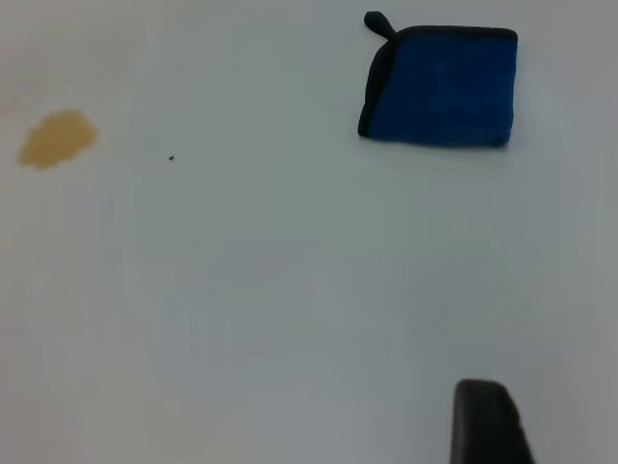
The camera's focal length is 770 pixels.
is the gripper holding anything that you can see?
no, nothing can be seen in its grip.
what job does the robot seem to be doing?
it looks like it may be wiping a spot off the surface with a cloth.
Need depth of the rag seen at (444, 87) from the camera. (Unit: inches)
23.3
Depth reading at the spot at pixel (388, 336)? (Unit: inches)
20.1
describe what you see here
a dark blue cloth pad with black edging and a loop lies on a pale surface, with a yellowish-brown spot and a tiny dark speck to its left and a dark gripper finger poking in at the bottom right.
